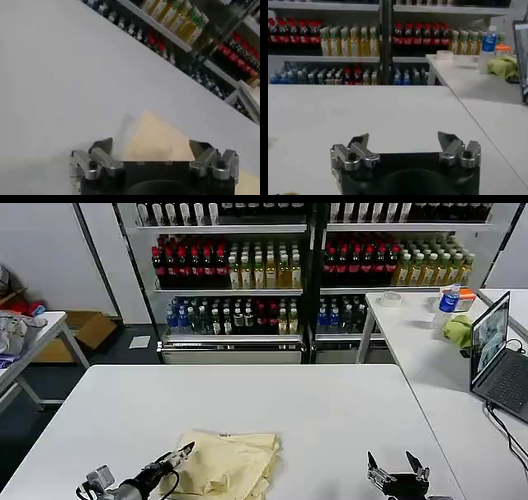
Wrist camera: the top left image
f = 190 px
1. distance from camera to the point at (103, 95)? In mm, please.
280 millimetres
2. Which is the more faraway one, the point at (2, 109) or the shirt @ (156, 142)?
The shirt @ (156, 142)
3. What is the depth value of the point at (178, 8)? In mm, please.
1193 millimetres
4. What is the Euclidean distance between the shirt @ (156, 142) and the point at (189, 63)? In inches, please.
42.9 inches
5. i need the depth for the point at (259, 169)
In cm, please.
42.0 centimetres
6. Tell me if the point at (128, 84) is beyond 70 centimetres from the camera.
No
